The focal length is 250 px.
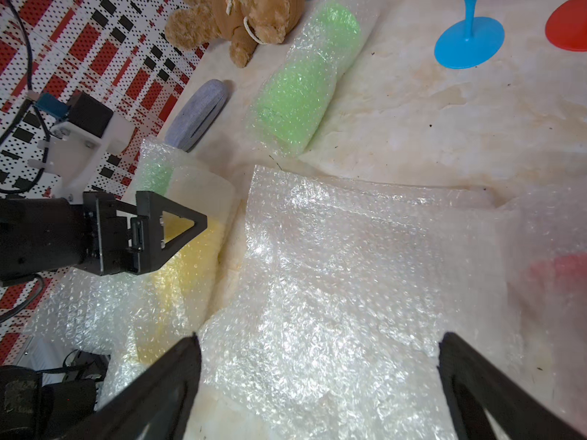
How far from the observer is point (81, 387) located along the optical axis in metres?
0.391

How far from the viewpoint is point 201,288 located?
1.084 feet

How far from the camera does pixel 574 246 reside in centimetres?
14.1

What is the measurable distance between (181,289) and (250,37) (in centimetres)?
46.4

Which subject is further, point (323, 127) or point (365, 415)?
point (323, 127)

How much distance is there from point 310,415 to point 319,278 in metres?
0.123

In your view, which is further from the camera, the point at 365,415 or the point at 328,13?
the point at 328,13

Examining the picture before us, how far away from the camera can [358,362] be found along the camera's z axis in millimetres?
230

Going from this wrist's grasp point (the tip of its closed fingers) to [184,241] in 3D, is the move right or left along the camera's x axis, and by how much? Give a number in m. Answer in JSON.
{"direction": "left", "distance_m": 0.123}

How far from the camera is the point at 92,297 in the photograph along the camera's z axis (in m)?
0.339

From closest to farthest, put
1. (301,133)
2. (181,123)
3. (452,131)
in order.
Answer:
(452,131), (301,133), (181,123)

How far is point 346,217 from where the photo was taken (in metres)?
0.297

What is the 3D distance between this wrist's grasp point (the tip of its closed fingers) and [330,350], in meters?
0.170

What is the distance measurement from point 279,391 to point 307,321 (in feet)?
0.240

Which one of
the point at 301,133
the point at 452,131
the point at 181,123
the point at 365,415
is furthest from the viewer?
the point at 181,123

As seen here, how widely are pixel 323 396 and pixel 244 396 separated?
98 mm

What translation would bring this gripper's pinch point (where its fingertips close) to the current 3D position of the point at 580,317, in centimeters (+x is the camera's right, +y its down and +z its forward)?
(15.9, 0.4, 3.5)

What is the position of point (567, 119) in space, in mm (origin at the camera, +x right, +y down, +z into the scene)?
(269, -92, 217)

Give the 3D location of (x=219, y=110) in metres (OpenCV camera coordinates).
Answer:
(-0.146, -0.206, 0.510)

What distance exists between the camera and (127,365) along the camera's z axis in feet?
1.022

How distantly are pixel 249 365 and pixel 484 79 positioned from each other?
418 millimetres

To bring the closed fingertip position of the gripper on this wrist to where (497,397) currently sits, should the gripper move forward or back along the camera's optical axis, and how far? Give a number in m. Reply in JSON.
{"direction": "back", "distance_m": 0.033}

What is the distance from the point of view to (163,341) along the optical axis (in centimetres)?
31.4

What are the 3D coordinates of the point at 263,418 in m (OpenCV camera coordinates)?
(-0.030, 0.195, 0.266)

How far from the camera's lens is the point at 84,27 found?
0.520 metres

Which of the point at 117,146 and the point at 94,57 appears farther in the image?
the point at 94,57

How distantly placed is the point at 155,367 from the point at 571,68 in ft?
1.348
